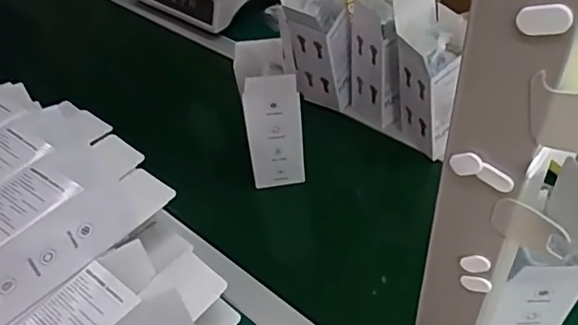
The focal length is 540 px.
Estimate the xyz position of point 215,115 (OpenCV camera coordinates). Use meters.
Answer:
(-0.149, -0.094, 1.082)

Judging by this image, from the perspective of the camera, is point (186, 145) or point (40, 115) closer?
point (40, 115)

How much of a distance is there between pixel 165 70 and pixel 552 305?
29.20 inches

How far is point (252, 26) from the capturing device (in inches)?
41.50

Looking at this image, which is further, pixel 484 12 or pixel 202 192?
pixel 202 192

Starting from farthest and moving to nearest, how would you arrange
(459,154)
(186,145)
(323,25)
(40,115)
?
(186,145) → (323,25) → (40,115) → (459,154)

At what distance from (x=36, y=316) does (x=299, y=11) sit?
49.4 cm

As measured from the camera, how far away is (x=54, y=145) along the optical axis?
0.57 metres

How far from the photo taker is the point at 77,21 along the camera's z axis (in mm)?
1769

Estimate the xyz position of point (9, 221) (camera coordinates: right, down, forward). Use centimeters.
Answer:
(-24.3, 5.1, 46.8)

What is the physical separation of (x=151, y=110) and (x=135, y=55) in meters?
0.10

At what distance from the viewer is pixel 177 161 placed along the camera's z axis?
1075 millimetres

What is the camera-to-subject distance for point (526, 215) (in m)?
0.24

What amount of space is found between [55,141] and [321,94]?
1.316 ft

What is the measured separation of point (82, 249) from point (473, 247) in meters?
0.37

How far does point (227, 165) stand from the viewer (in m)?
1.15

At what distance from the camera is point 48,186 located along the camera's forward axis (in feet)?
1.65

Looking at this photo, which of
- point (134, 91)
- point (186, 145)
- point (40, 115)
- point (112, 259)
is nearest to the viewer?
point (112, 259)

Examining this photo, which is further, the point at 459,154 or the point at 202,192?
the point at 202,192

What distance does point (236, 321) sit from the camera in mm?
609

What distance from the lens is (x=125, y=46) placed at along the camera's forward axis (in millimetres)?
950

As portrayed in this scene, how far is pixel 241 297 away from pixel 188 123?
0.45m

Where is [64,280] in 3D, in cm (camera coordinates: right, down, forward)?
(-20.8, 10.9, 49.9)
